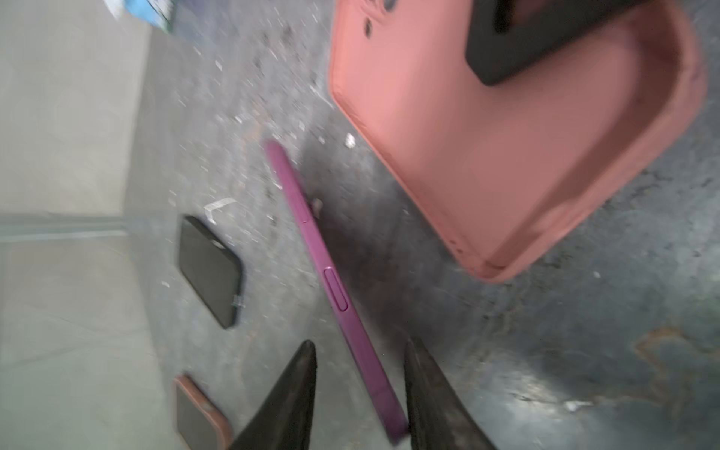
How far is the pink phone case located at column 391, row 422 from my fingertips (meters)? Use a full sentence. The distance from the fingertips to the pink phone case located at column 391, row 422 is 0.021 m.
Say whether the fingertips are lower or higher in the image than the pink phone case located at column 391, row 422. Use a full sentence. In the image, the fingertips appear higher than the pink phone case located at column 391, row 422.
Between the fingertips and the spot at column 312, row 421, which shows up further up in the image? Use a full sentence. In the image, the fingertips appear further up.
